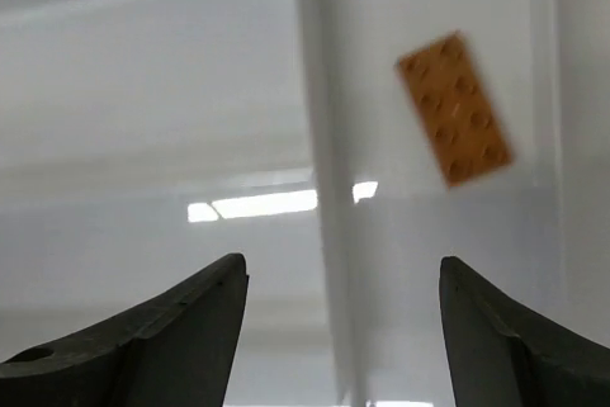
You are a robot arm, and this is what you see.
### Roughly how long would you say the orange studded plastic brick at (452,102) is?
About 63 mm.

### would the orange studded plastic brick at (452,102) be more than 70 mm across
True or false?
False.

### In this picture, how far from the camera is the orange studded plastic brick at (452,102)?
About 222 mm.

